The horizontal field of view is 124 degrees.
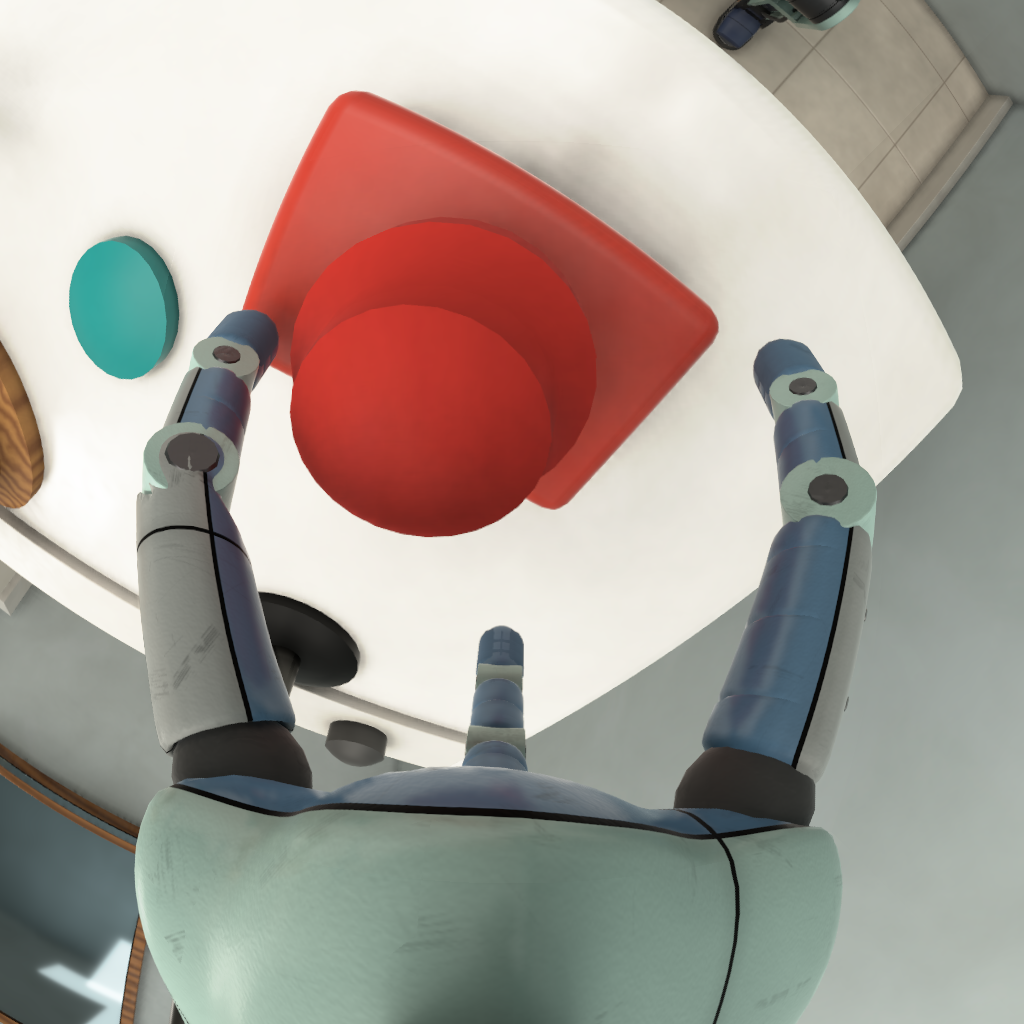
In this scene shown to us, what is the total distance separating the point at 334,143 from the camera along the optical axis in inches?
3.49

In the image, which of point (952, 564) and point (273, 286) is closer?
point (273, 286)

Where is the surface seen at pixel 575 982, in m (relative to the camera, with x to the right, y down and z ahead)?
(0.004, 0.027, 0.017)

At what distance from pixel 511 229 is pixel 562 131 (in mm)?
62

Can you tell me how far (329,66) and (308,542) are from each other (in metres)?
0.231

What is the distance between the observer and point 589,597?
26.9 centimetres

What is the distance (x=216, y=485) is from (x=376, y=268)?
0.148 ft

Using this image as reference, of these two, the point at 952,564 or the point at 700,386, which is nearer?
the point at 700,386

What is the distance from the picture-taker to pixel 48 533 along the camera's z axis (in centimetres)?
25.9

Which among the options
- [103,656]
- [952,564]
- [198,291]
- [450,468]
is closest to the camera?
[450,468]

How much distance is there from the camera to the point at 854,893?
0.364 m

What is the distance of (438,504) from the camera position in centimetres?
7.2

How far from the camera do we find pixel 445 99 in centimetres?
11.5

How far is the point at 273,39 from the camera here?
0.302 ft

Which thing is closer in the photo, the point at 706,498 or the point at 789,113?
the point at 789,113

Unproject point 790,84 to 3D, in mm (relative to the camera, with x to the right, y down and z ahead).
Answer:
(582, -894, 571)

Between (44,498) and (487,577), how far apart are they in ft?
1.138

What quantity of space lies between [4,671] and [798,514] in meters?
2.531

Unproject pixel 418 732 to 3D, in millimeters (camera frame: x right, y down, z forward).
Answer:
(-82, 193, 377)

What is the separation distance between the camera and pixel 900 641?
0.509 m

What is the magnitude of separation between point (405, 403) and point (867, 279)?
20.1 cm

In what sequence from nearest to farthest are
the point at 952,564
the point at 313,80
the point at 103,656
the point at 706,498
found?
the point at 313,80 → the point at 706,498 → the point at 952,564 → the point at 103,656

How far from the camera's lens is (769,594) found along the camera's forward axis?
61 mm
